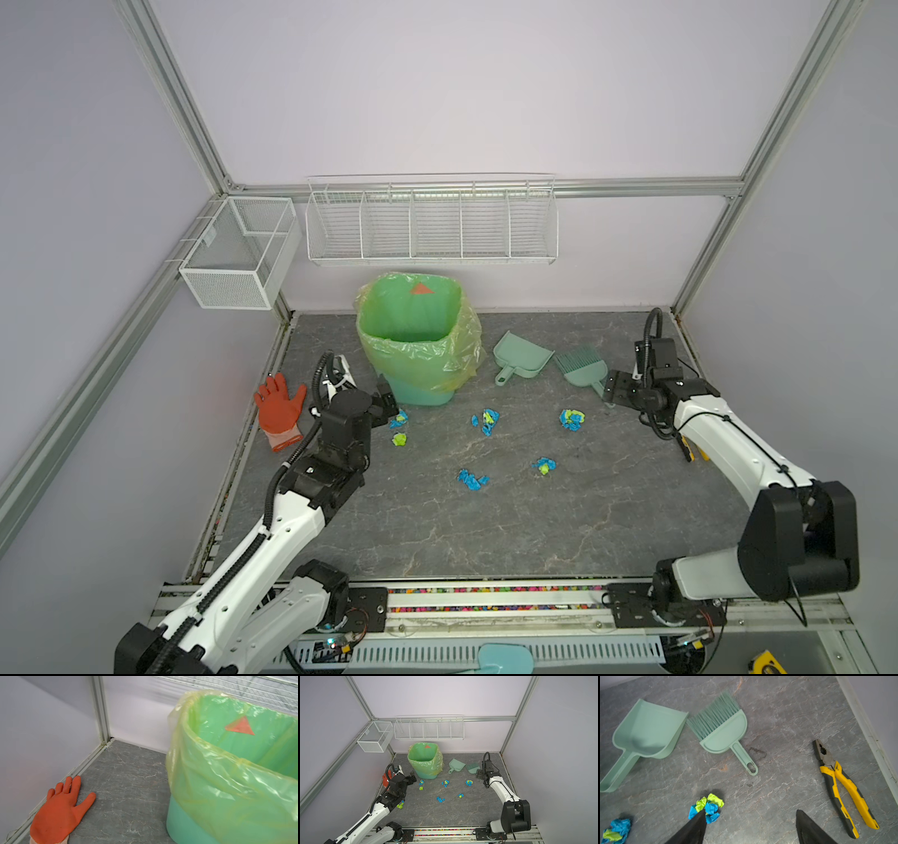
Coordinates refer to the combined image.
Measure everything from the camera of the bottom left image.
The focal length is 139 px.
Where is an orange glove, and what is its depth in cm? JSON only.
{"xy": [58, 816], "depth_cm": 31.7}
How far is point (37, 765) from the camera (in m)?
0.361
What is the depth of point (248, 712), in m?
0.282
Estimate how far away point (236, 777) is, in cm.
13.4
